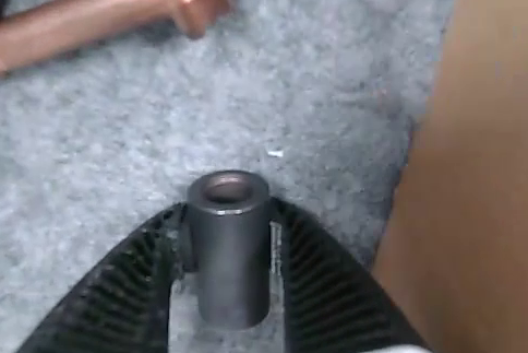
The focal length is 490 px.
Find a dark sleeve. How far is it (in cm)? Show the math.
Location: (230, 263)
Opposite edges: (229, 171), (229, 328)
Apparent size = 328 - 171 = 157 px
Physical size ~ 3.7 cm
Distance = focal length * physical size / apparent size = 490 * 3.7 / 157 = 11.5 cm
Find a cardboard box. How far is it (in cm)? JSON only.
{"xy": [524, 161], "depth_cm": 7.1}
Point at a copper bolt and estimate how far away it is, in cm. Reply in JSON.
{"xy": [67, 18], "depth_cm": 9.2}
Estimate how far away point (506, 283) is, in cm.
7.2
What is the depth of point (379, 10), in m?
0.097
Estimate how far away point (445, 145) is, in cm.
9.5
